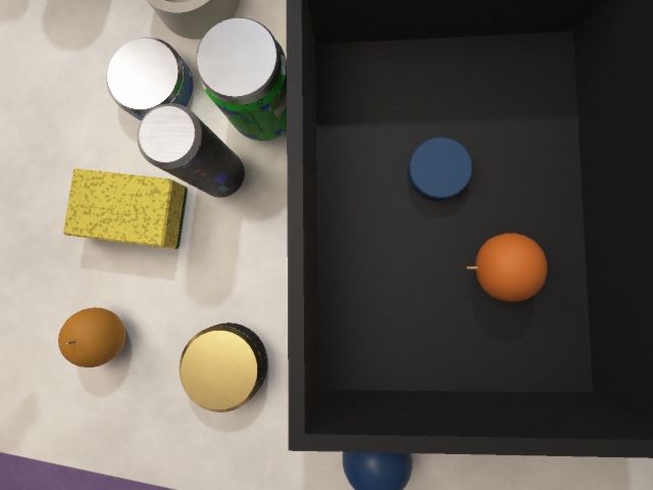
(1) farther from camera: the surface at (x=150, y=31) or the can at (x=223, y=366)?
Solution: The surface at (x=150, y=31)
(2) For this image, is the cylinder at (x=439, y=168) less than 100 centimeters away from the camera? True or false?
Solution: True
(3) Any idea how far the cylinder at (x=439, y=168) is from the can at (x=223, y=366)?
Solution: 29.2 centimeters
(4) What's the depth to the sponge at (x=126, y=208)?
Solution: 41.8 centimeters
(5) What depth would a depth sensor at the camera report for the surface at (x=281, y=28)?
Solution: 46.0 centimeters
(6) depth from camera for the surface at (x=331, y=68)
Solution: 45.0 centimeters
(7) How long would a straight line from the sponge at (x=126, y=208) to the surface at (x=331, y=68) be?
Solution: 26.4 centimeters
